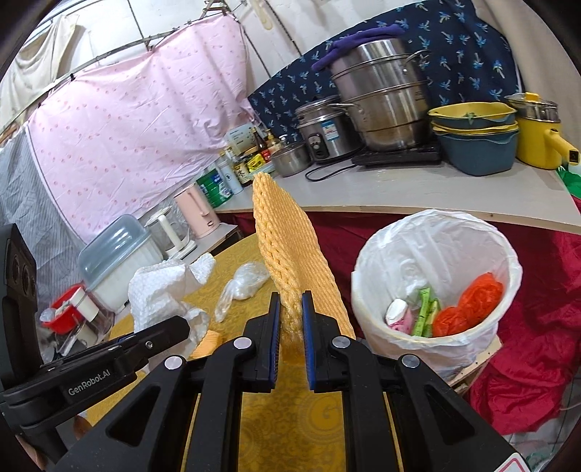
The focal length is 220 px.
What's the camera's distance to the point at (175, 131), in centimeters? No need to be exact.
I'd say 98 cm.

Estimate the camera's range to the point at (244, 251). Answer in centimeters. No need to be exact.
Roughly 60 cm from the viewpoint.

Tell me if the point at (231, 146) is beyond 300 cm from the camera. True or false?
false

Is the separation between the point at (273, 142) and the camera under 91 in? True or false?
true

